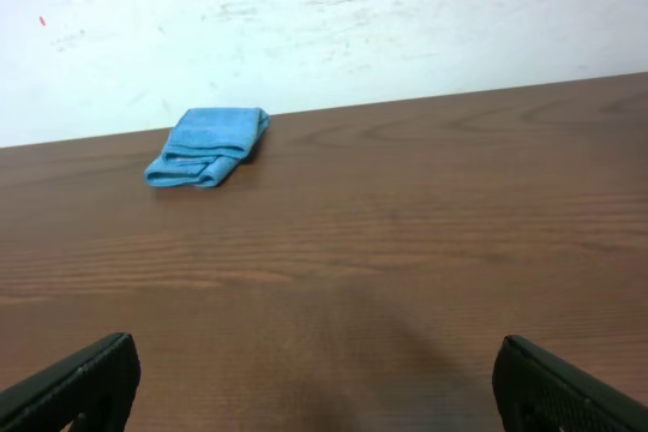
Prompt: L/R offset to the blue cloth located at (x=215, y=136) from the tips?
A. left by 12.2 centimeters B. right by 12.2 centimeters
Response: A

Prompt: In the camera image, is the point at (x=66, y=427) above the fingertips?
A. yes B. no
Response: B

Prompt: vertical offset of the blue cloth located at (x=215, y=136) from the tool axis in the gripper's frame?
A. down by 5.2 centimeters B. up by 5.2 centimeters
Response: A

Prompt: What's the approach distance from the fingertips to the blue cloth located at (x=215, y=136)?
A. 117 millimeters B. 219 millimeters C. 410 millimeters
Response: C

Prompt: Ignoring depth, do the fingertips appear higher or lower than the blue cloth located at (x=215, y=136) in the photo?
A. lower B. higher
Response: A

